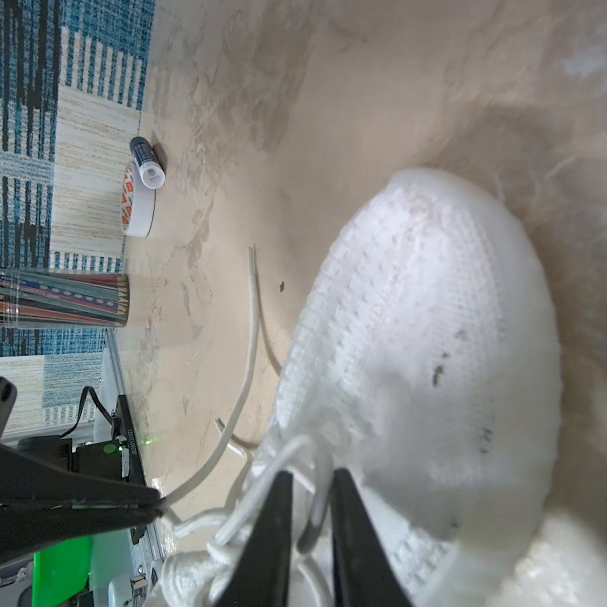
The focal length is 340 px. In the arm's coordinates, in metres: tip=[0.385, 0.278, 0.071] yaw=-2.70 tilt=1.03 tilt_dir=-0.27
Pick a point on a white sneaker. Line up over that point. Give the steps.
White sneaker: pixel (420, 386)
Spot straight below the gripper: (316, 491)
Error right in the picture ≈ 0.024 m
Error up in the picture ≈ 0.027 m
Picture right, in the arm's axes = (cos(yaw), sin(yaw)) = (cos(-2.70), sin(-2.70)) = (-0.904, -0.427)
Picture up, in the arm's axes = (-sin(yaw), cos(yaw)) = (0.427, -0.904)
Move = error right · picture right + error up · picture up = 0.024 · (-0.904, -0.427) + 0.027 · (0.427, -0.904) = (-0.010, -0.035) m
Target = tip + move = (0.385, 0.278) + (-0.010, -0.035) = (0.375, 0.243) m
Length of the move = √((-0.010)² + (-0.035)²) = 0.036 m
Already lined up (within 0.02 m)? 0.036 ≥ 0.02, so no
